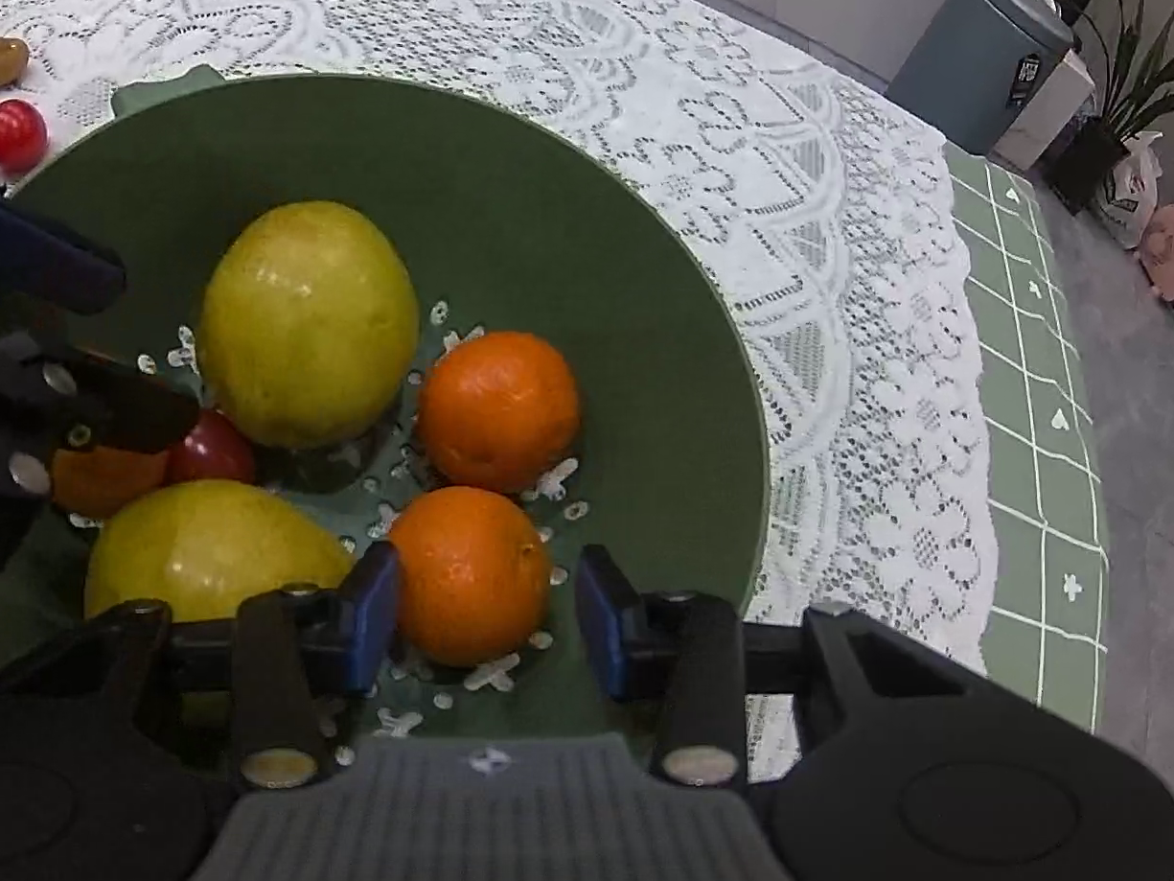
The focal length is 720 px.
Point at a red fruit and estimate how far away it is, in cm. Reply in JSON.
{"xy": [14, 136], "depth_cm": 23.4}
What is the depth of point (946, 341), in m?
0.307
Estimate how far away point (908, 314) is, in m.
0.311
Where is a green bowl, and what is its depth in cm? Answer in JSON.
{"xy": [510, 231], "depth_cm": 20.6}
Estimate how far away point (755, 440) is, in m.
0.156
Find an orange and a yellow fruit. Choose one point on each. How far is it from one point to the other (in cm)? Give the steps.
Orange: at (472, 556), depth ≈ 16.7 cm
Yellow fruit: at (308, 327), depth ≈ 17.5 cm
Difference across the image ≈ 6.9 cm
Depth difference = 17.5 − 16.7 = 0.8 cm
Straight-line distance = √(difference across the image² + depth difference²) = √(6.9² + 0.8²) = 6.9 cm
